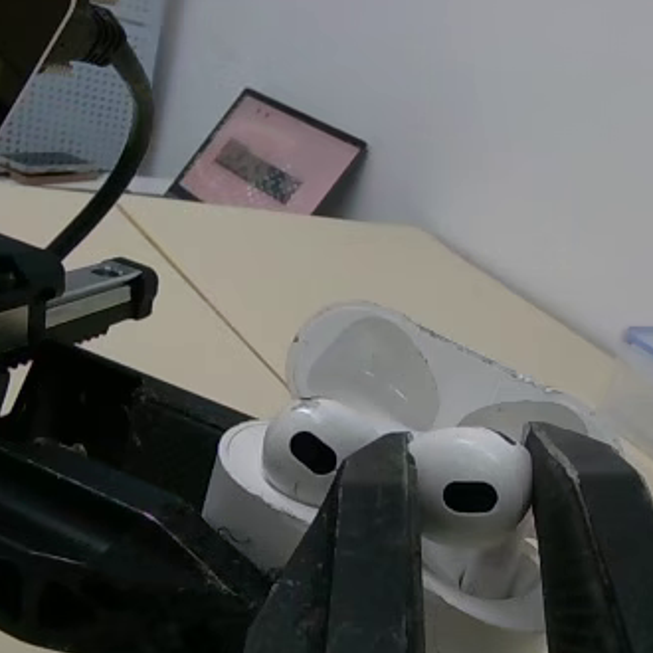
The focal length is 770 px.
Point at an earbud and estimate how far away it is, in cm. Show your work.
Position in the image: (315, 434)
Endpoints: (271, 485), (353, 410)
Size in pixels = √((353 - 271)² + (485 - 410)²) = 111 px
Actual size ≈ 1.5 cm
Distance = focal length · actual size / size in pixels = 770 · 1.5 / 111 = 10.4 cm
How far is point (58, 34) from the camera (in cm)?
12.6
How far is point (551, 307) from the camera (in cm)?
80.3
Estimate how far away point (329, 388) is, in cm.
11.5
